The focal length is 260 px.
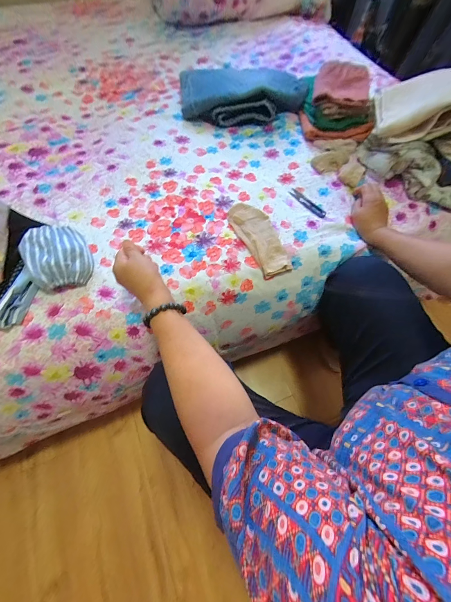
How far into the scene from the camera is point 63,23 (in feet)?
3.081

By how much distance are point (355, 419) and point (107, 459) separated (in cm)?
75.2

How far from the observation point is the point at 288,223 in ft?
1.887

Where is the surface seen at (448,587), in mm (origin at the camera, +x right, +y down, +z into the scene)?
(102, 131, 120)

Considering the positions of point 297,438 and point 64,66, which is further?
point 64,66

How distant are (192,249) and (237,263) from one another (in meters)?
0.097

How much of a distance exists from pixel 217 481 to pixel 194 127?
0.782 m

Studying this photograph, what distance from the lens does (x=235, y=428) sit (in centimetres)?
29.8

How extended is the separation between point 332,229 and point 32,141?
0.767 meters

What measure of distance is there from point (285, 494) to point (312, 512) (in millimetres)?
25

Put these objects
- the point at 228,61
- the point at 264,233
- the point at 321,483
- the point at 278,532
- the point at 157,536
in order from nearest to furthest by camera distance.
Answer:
the point at 278,532, the point at 321,483, the point at 264,233, the point at 157,536, the point at 228,61

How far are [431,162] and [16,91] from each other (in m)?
1.087

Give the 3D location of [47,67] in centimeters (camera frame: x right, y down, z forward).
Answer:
(-55.4, -72.7, 81.6)

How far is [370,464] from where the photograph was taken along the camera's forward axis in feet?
0.710

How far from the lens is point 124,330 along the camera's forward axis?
19.14 inches

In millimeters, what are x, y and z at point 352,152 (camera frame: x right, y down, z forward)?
(321, -376, 661)

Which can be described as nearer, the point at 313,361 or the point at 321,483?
the point at 321,483

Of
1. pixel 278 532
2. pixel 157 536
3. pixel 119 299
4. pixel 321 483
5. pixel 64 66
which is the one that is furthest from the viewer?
pixel 64 66

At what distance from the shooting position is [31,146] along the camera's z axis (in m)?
0.654

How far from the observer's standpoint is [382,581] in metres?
0.127

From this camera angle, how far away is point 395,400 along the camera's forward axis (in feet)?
0.940

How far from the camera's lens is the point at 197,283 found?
508 mm
